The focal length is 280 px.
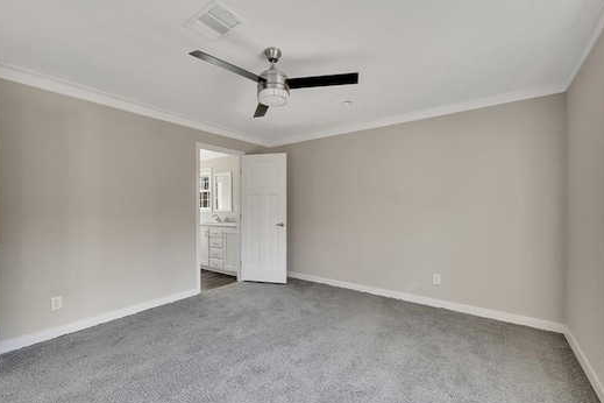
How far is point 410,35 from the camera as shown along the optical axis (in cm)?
197

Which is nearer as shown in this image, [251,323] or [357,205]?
[251,323]

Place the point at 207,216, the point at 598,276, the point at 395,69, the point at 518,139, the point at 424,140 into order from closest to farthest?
1. the point at 598,276
2. the point at 395,69
3. the point at 518,139
4. the point at 424,140
5. the point at 207,216

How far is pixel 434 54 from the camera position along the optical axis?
2.21 meters

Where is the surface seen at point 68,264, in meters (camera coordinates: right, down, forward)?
(-2.25, 0.62, 2.68)

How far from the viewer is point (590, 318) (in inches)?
75.2

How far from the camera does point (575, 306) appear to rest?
2282 millimetres

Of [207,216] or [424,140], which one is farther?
[207,216]

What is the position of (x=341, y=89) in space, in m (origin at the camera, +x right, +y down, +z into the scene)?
(0.39, -1.11, 2.84)

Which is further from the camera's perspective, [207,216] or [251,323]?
[207,216]

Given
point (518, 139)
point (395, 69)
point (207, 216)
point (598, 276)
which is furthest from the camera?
point (207, 216)

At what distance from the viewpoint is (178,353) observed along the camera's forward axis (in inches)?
88.2

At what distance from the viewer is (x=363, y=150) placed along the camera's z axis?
3958mm

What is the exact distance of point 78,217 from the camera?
2777mm

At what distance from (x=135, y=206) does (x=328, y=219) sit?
8.39ft

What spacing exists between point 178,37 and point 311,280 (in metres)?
3.56

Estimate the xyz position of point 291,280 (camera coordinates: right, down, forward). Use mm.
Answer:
(-168, 1281, 4512)

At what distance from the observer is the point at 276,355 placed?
2.21 meters

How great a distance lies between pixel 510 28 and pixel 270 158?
3214 millimetres

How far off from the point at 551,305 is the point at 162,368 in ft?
11.5

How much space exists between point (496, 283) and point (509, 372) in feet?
3.92

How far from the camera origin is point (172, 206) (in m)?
3.59

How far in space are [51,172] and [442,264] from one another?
417 cm
